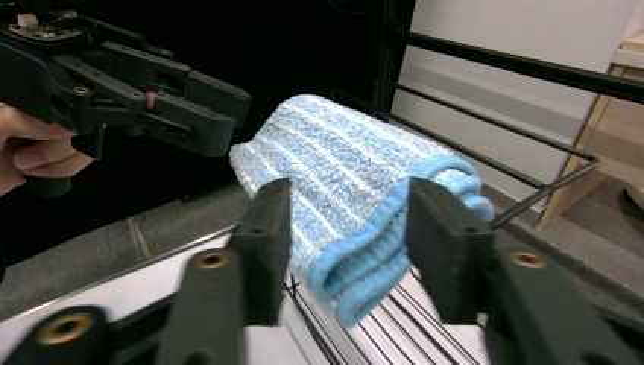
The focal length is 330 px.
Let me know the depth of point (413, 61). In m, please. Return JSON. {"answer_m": 1.642}
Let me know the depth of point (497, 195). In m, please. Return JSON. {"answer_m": 1.490}
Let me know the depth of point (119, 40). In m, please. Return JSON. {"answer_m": 0.211}
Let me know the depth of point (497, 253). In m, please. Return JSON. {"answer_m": 0.068}
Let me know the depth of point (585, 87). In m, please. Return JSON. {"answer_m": 0.829}
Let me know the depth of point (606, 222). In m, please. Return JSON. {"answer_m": 1.403}
